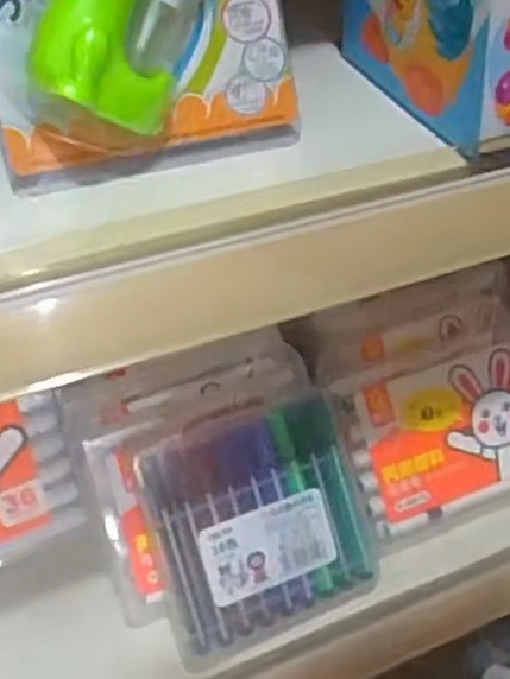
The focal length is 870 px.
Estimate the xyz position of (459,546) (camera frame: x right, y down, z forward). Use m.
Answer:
(0.151, 0.151, 0.653)

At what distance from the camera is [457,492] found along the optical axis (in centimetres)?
66.0

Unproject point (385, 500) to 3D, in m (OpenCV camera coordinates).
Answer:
(0.096, 0.115, 0.648)

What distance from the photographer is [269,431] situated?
0.611 metres

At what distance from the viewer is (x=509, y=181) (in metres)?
0.388

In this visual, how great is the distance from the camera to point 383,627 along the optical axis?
2.082 feet

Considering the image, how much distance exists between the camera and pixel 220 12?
1.264 ft

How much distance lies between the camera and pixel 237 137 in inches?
15.91

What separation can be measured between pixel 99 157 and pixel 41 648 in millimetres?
395

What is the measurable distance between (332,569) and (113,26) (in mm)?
409

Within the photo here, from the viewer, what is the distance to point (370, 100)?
46.2cm

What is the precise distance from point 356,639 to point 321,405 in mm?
160

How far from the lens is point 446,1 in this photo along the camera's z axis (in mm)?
359

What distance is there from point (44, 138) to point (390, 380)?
35.6 cm

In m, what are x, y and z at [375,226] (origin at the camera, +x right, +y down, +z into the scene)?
(0.053, -0.050, 0.376)

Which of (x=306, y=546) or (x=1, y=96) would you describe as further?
(x=306, y=546)

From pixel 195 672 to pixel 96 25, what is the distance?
0.433 metres

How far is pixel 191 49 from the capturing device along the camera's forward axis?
389mm

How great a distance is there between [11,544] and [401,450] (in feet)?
0.941
